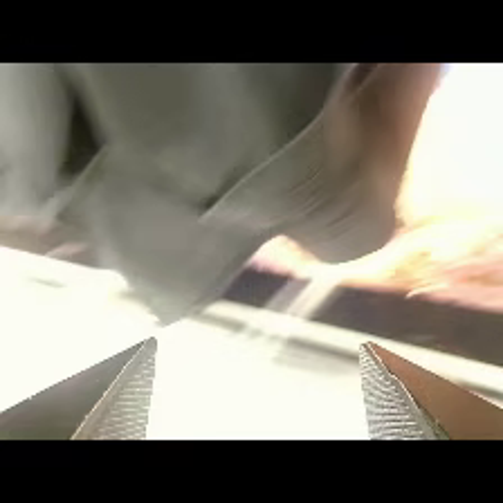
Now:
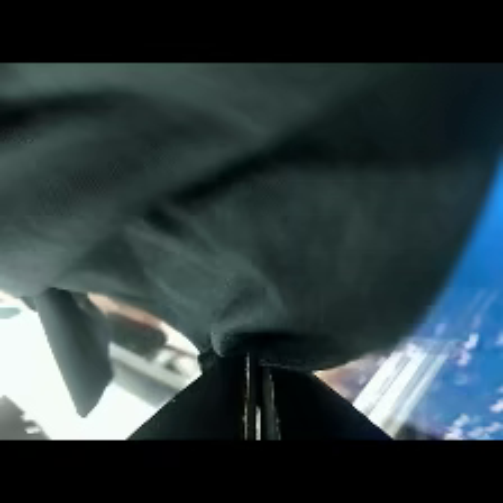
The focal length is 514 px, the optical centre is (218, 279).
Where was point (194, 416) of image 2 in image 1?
on the gripper
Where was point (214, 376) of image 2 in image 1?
on the gripper
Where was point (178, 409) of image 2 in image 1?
on the gripper
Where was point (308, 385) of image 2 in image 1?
on the gripper
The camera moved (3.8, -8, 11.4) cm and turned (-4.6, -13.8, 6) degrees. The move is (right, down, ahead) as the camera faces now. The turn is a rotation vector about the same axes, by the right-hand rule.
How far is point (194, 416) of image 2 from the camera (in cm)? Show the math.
Match in image 1: it moves with the camera, so can't triangulate
Depth ≈ 11.0 cm
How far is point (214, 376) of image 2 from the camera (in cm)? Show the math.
Match in image 1: it moves with the camera, so can't triangulate
Depth ≈ 13.4 cm
